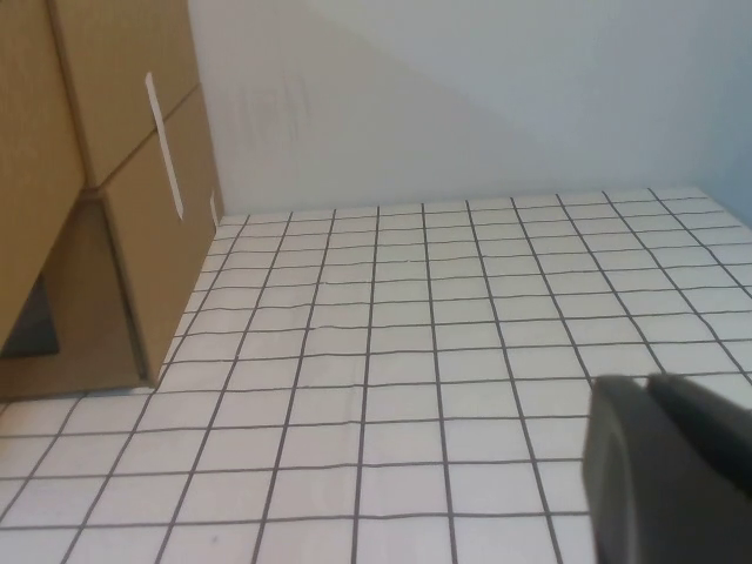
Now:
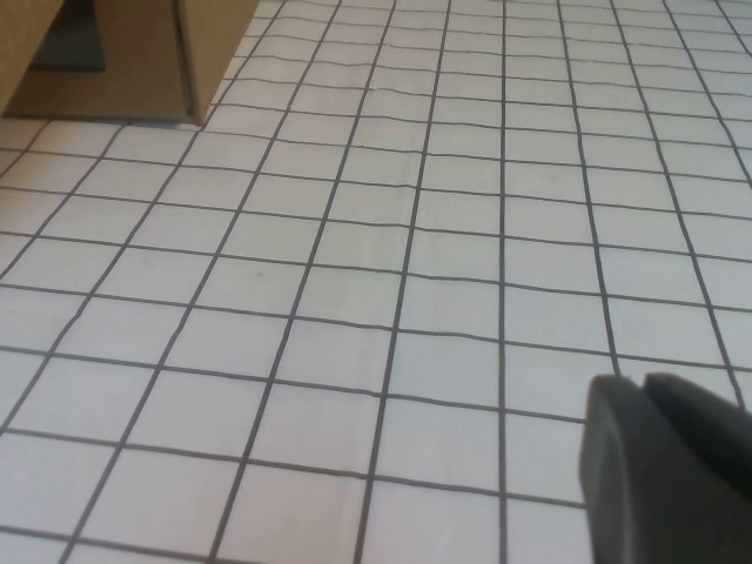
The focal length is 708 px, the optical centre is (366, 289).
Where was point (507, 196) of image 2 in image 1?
[445, 420]
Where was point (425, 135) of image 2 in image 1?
[365, 368]
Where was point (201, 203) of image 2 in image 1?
[156, 469]
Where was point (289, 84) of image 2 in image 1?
[236, 333]
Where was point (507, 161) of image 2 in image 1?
[442, 384]
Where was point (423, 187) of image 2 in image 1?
[367, 421]
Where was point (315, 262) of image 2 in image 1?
[269, 517]
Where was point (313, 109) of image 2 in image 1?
[259, 355]
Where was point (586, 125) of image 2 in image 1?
[510, 338]
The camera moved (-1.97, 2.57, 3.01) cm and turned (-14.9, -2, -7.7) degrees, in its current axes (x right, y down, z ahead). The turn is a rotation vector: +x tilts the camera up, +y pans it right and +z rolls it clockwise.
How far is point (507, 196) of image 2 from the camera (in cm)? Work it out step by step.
Same point in image 1: (445, 420)
Lens distortion: small
With the camera's turn undone = (445, 420) rotated by (14.9, 2, 7.7) degrees = (463, 246)
Shift in y = 246 − 196 = 50 px
Pixels from centre = 246 − 289 = -43 px
Depth = (focal length × move down − pixels from centre × move ahead) ÷ shift = (708 × 2.57 − (-43) × 3.01) ÷ 50 = (1819.56 − (-129.43)) ÷ 50 = 1948.99 ÷ 50 = 39.0 cm
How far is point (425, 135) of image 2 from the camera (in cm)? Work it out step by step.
Same point in image 1: (365, 368)
Lens distortion: small
With the camera's turn undone = (365, 368) rotated by (14.9, 2, 7.7) degrees = (392, 184)
Shift in y = 184 − 135 = 49 px
Pixels from centre = 184 − 289 = -105 px
Depth = (focal length × move down − pixels from centre × move ahead) ÷ shift = (708 × 2.57 − (-105) × 3.01) ÷ 49 = (1819.56 − (-316.05)) ÷ 49 = 2135.61 ÷ 49 = 43.6 cm
